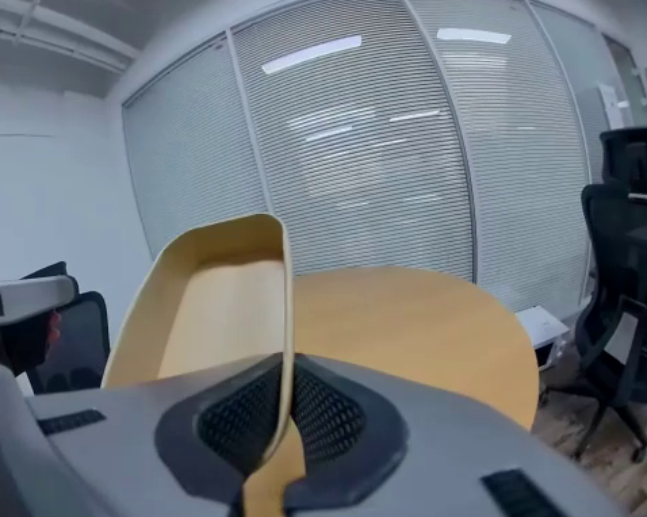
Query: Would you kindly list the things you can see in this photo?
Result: I can see a beige tray-like container, a rounded tan table, black office chairs, glass panels with blinds, a white wall and part of a grey gripper.
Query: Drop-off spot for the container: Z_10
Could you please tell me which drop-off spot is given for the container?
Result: The drop-off spot given for the container is Z_10.
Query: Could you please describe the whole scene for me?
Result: This looks like an office room, seen through a wide-angle camera mounted on a grey device. A beige open container is in front of the camera, with a rounded tan table behind it. Black office chairs stand at the sides, and tall glass panels with blinds line the back.
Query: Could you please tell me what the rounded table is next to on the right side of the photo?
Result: The rounded table is next to a black office chair on its right.
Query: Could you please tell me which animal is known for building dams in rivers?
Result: The beaver.
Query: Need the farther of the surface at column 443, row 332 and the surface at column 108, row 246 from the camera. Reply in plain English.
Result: Farther: the surface at column 108, row 246
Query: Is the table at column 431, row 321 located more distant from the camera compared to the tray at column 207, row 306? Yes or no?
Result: yes
